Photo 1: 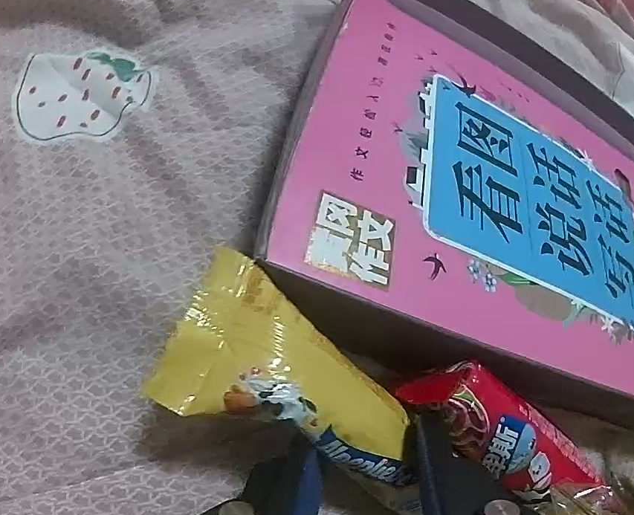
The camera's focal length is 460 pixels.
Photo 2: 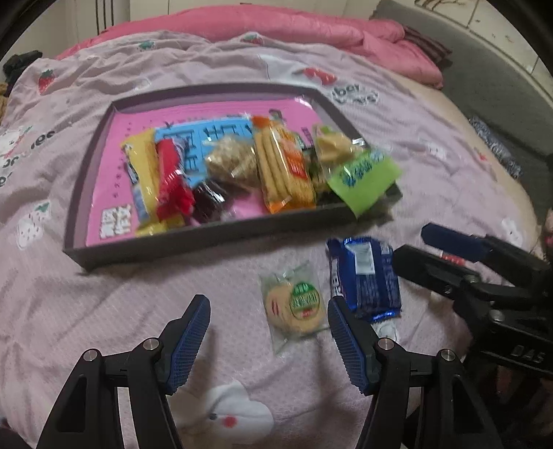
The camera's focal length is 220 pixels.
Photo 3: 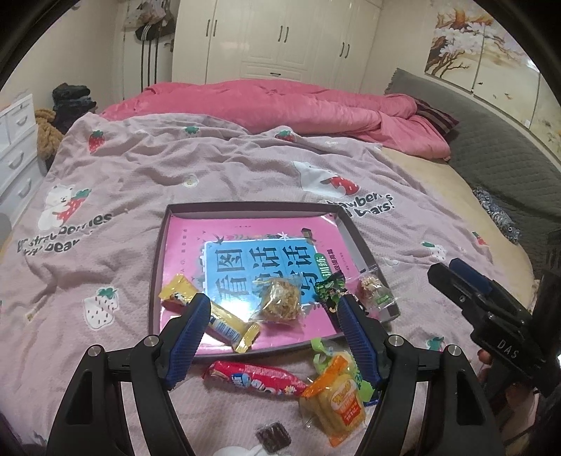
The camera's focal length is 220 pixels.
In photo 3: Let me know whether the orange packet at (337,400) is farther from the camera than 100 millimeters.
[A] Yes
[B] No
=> A
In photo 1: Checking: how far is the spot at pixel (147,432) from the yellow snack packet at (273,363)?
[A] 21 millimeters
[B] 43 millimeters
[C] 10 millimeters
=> B
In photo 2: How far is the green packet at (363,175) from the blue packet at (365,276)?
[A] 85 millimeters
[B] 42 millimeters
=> A
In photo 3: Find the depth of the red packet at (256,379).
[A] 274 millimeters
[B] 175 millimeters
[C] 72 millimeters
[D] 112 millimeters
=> B
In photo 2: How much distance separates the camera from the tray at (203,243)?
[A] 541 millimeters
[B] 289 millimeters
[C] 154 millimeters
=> C
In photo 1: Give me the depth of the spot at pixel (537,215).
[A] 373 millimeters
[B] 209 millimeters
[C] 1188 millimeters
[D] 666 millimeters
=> B
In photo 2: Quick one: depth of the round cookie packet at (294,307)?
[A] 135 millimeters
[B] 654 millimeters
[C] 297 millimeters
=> A
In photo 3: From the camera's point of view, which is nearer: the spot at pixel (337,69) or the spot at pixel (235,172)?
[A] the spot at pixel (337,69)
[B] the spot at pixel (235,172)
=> B
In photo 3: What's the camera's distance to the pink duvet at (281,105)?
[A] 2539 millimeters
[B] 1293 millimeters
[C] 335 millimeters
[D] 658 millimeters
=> D
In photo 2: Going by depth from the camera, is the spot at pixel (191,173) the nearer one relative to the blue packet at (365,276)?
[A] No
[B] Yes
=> A
